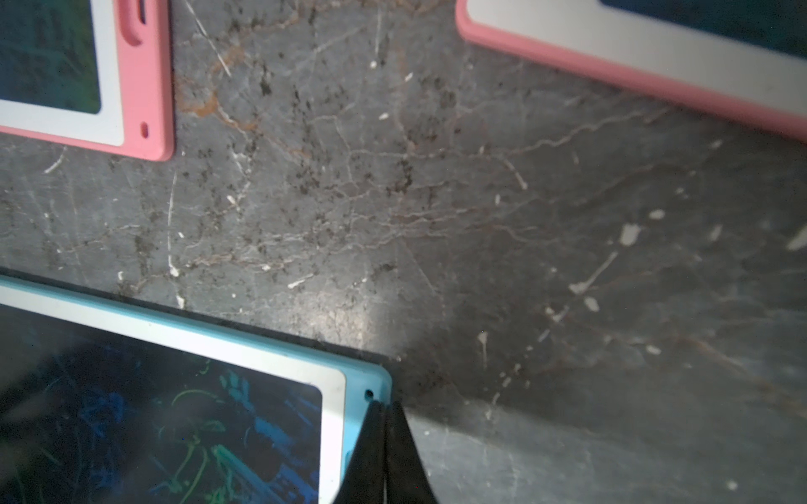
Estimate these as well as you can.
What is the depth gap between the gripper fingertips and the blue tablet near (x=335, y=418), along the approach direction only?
Approx. 0.6 cm.
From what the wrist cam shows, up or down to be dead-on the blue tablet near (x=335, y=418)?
Down.
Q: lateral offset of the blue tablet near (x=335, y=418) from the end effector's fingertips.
Left by 2.2 cm.
